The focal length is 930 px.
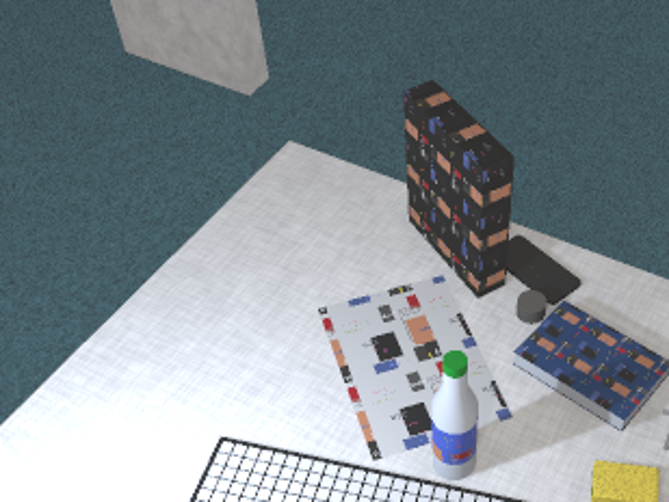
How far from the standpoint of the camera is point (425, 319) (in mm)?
1453

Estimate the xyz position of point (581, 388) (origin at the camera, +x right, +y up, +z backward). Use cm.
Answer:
(35.1, -19.6, -129.7)

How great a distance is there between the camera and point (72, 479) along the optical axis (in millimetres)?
1312

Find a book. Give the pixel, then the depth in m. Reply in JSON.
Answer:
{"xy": [592, 364], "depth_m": 1.325}

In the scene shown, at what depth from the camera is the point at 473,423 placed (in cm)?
116.4

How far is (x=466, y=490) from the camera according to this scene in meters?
1.220

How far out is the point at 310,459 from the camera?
4.194 ft

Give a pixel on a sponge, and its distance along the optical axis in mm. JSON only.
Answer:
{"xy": [624, 487], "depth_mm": 1180}

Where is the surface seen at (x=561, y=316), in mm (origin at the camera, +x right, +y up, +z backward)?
(345, -100, -1392)

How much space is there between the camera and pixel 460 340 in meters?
1.416

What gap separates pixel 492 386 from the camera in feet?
4.431

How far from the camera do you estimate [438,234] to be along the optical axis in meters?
1.515
